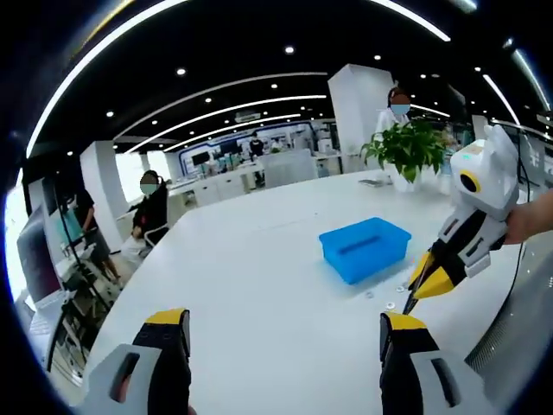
camera-to-surface at (299, 184) distance (metres)	1.097
the surface at (306, 108) or the surface at (268, 286) in front	surface at (268, 286)
range the surface at (149, 309) to the surface at (268, 286) (metres)	0.302
the surface at (299, 355) camera distance (metres)	0.202
